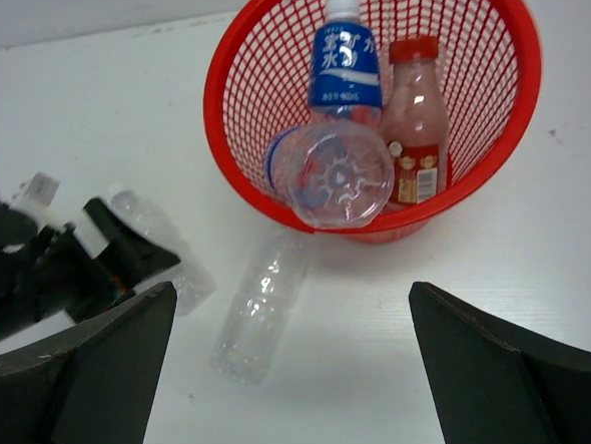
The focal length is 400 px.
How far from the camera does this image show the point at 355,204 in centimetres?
22.5

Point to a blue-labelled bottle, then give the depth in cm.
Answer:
(344, 67), 33.6 cm

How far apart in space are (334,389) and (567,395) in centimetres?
40.9

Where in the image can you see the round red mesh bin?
(482, 76)

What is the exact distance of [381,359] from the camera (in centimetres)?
43.5

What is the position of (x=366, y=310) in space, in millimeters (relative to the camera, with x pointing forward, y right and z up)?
(455, 82, -102)

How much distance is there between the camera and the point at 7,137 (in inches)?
27.28

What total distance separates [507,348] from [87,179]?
660 mm

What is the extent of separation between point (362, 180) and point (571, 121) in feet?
1.24

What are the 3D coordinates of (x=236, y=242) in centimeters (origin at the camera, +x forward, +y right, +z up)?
(52.1, -7.7, -2.7)

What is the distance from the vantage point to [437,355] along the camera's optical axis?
12.1cm

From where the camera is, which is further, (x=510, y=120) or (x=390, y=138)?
(x=390, y=138)

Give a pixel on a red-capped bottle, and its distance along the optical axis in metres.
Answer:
(414,126), 0.335 metres

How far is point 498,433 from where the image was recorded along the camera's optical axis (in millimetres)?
85

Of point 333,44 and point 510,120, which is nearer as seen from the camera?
point 510,120

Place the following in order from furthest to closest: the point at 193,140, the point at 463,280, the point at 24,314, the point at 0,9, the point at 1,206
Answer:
1. the point at 0,9
2. the point at 193,140
3. the point at 463,280
4. the point at 24,314
5. the point at 1,206

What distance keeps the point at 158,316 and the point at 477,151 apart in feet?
0.96

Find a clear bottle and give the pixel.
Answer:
(337,175)

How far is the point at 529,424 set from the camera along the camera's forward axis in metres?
0.07

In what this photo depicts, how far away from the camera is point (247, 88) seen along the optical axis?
373mm

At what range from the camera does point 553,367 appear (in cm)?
6.7
